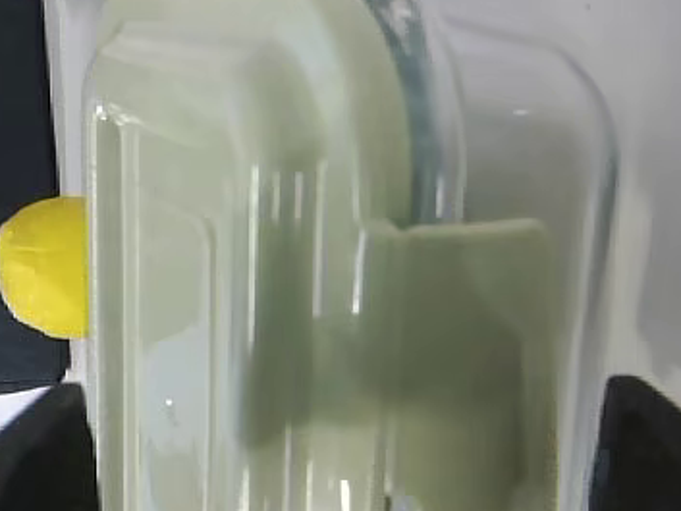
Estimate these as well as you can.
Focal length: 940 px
Q1. Report the depth value at the point at <0, 321>. Use inches. Digits only.
A1. 16

Q2. In this picture, how far from the camera is the lunch box @ <305, 297> in inches? Digits only.
A2. 5

Q3. If you measured straight from the lunch box @ <305, 297> to the point at <367, 85> with a ruler, what would you get in inches? Digits only.
A3. 1

Q4. Find the depth of the point at <367, 85>. Use inches. Digits only.
A4. 4

Q5. Please report the distance between the lens and the point at <658, 64>. Use inches. Digits only.
A5. 6

